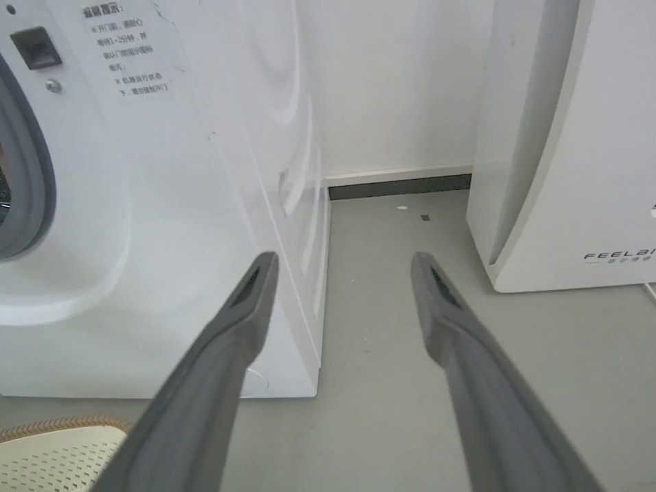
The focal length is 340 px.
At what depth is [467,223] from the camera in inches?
28.97

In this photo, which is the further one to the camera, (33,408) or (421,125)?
(421,125)

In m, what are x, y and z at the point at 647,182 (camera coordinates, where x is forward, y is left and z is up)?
(0.386, -0.390, 0.077)

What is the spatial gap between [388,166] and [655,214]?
0.501 metres

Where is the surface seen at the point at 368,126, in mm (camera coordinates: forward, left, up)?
(732, -89, 264)

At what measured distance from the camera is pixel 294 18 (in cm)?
53.3

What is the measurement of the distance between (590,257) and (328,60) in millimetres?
570

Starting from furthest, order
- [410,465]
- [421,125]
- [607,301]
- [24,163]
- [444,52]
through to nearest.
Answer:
[421,125], [444,52], [607,301], [410,465], [24,163]

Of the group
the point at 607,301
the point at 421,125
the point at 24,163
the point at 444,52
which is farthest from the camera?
the point at 421,125

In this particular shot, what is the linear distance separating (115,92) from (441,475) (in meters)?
0.512

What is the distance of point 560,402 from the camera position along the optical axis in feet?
1.478

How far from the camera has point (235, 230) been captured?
0.265 metres

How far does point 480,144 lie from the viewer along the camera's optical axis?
554 mm

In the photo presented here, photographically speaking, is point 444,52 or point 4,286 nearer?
point 4,286

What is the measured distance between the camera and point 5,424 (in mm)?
544

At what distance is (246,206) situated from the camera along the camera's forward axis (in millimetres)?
257

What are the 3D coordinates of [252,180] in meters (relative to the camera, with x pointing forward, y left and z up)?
(0.275, 0.061, 0.053)

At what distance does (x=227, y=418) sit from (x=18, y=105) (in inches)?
10.95

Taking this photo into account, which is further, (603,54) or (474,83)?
(474,83)

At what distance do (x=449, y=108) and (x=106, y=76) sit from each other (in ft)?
2.151

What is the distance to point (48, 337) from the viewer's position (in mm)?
395

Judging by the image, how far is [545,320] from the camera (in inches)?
21.23
